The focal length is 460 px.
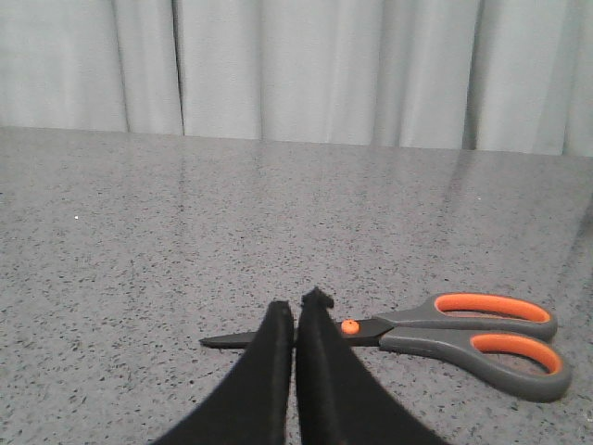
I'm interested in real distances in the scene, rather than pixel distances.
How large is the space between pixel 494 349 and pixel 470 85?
489mm

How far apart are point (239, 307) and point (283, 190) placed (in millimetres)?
207

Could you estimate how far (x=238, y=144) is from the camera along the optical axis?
1.984ft

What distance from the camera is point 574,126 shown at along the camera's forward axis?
0.686 m

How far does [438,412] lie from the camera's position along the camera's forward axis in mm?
212

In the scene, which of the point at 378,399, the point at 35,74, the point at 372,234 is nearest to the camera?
the point at 378,399

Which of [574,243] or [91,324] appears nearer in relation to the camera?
[91,324]

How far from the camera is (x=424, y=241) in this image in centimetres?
37.6

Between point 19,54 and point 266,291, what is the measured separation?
0.484 meters

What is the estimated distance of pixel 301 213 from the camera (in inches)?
16.15

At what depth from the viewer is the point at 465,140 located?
0.674 metres

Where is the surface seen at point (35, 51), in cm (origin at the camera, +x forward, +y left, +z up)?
(56.3, 31.9, 18.6)

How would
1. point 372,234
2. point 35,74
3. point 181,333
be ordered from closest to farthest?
1. point 181,333
2. point 372,234
3. point 35,74

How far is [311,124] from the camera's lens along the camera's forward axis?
63.0 cm

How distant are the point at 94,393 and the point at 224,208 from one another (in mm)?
221

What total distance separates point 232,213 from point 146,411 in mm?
215

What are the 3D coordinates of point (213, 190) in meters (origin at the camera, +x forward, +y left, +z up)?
(0.450, 0.082, 0.013)

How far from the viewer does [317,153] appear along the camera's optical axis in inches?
23.30

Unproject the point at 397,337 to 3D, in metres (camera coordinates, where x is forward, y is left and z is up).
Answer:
(0.247, -0.054, -0.072)

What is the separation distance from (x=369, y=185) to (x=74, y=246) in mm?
293

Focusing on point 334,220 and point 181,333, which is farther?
point 334,220

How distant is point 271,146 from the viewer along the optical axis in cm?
60.3

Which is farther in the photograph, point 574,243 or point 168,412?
point 574,243
